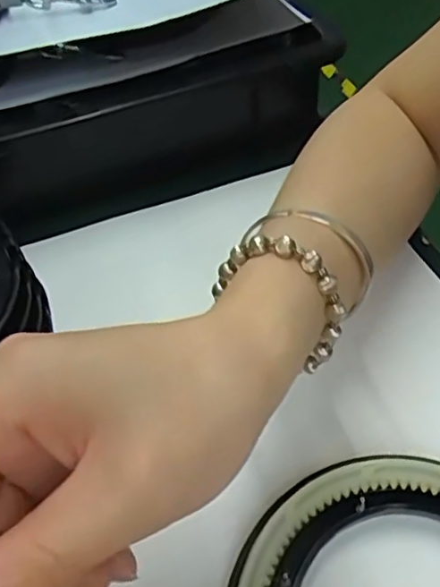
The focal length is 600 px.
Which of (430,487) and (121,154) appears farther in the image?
(121,154)

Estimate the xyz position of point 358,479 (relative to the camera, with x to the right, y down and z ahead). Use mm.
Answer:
(56, 75, 250)

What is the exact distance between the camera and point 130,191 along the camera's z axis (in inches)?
16.57

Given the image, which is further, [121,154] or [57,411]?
[121,154]

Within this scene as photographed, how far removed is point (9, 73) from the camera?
1.253ft

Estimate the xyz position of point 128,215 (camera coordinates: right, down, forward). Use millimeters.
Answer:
(-61, -53, 405)

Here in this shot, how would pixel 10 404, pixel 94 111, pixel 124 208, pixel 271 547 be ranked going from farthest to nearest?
1. pixel 124 208
2. pixel 94 111
3. pixel 271 547
4. pixel 10 404

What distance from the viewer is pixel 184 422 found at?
0.518ft

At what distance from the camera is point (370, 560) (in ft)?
0.824

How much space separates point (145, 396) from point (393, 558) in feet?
0.498

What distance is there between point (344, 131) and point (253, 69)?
0.364ft

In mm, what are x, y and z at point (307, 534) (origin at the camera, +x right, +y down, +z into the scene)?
(34, 94, 244)

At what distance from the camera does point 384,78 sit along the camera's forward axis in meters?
0.314

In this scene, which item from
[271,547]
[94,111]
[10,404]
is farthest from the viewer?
[94,111]

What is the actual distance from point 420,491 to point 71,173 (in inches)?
11.94

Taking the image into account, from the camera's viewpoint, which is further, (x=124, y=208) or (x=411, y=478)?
(x=124, y=208)

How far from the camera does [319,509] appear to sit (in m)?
0.248

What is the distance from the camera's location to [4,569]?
142 millimetres

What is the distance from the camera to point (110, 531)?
150 mm

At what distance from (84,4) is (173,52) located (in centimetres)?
6.4

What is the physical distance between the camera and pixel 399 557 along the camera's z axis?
0.821ft

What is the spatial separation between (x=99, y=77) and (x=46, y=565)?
12.52 inches
